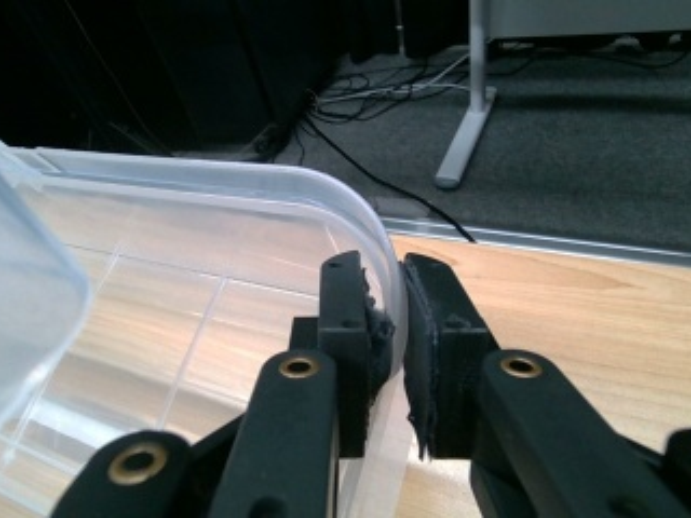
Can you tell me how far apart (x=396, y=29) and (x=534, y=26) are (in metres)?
0.70

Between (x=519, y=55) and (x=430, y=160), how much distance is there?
2.183 ft

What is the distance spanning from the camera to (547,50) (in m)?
1.70

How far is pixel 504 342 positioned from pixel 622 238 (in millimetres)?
1014

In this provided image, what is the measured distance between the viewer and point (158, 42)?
1.41m

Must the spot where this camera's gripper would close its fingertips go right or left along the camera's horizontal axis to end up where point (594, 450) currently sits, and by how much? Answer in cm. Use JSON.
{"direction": "right", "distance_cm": 2.1}

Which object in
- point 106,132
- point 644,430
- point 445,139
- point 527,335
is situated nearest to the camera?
point 644,430

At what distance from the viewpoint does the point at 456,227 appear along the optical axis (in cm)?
118.0

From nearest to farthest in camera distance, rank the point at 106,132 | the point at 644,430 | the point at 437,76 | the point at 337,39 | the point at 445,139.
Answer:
the point at 644,430, the point at 106,132, the point at 445,139, the point at 437,76, the point at 337,39

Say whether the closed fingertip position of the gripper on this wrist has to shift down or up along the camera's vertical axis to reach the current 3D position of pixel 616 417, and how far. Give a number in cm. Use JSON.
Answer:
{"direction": "down", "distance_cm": 6.2}

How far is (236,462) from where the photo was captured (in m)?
0.05

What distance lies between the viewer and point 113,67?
1.31 meters

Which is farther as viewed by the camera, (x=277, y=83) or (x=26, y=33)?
(x=277, y=83)

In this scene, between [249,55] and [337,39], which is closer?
[249,55]

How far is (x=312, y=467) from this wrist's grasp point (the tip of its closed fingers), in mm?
63

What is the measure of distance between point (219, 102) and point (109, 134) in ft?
1.18

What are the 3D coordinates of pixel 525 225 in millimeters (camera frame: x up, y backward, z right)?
(83, -1168, 449)

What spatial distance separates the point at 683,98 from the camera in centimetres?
136.4

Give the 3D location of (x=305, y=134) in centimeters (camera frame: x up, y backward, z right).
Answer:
(44.1, -166.8, -14.2)

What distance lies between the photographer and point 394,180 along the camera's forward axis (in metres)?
1.39

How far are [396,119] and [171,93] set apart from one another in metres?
0.75

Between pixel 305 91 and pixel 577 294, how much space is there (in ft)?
5.40

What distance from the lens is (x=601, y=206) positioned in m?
1.16

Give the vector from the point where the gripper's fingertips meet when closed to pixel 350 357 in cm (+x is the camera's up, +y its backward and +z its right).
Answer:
(-0.8, 3.4, -0.8)

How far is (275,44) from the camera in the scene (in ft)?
4.99

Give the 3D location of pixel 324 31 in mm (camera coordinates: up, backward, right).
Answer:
(880, -1807, -80)

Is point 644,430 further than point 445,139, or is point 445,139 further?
point 445,139
